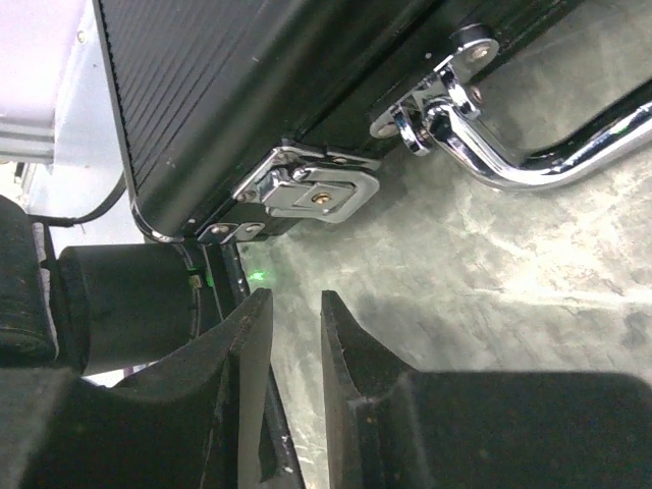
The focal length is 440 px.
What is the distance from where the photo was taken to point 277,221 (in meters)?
0.16

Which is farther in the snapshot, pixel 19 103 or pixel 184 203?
pixel 19 103

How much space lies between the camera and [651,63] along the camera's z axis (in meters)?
0.10

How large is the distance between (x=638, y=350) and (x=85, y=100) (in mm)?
433

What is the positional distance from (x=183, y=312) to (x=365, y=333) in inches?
5.24

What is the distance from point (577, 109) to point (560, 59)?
0.01 m

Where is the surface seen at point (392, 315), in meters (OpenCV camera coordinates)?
(0.023, 0.025, 0.155)

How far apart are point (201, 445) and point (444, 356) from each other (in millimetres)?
94

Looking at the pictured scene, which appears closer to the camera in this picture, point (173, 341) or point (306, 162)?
point (306, 162)

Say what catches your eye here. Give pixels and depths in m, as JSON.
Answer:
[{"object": "chrome handle", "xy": [605, 145], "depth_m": 0.100}]

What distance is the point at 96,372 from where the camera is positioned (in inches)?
7.51

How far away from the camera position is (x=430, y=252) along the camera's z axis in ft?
0.47

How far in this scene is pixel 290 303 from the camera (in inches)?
7.67

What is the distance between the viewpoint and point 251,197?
0.13 m

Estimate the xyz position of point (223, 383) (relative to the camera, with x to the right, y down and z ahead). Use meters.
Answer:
(-0.019, 0.025, 0.080)

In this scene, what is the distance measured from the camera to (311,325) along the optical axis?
18.6 centimetres

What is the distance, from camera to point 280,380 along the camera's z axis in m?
0.20

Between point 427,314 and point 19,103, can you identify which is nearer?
point 427,314
